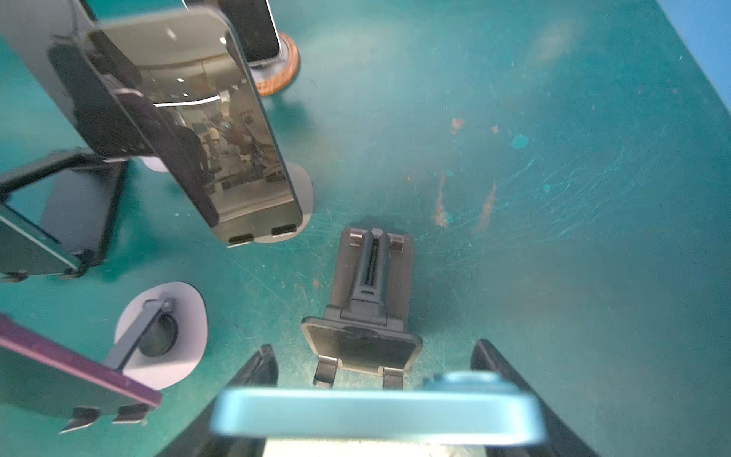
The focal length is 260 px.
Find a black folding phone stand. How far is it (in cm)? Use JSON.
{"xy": [80, 205], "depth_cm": 26.5}
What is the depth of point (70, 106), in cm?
21.6
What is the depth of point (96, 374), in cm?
13.9
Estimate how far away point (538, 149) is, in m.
0.273
